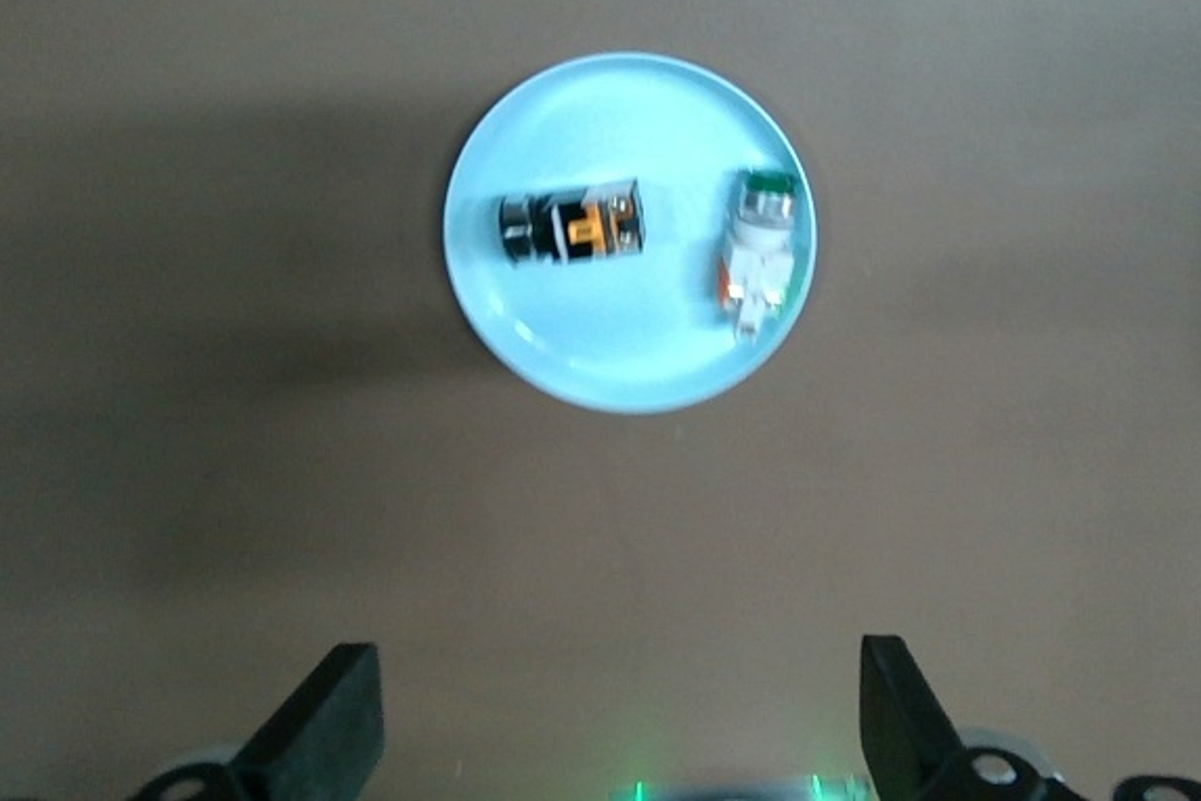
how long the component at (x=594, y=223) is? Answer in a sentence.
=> The object referred to as the component at (x=594, y=223) is roughly 6.7 cm long.
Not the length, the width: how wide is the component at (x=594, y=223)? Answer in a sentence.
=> To fit around the component at (x=594, y=223), the fingers should spread 3.2 cm.
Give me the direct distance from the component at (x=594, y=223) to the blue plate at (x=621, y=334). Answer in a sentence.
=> The distance of the component at (x=594, y=223) from the blue plate at (x=621, y=334) is about 7.8 cm.
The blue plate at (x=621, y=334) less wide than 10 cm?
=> no
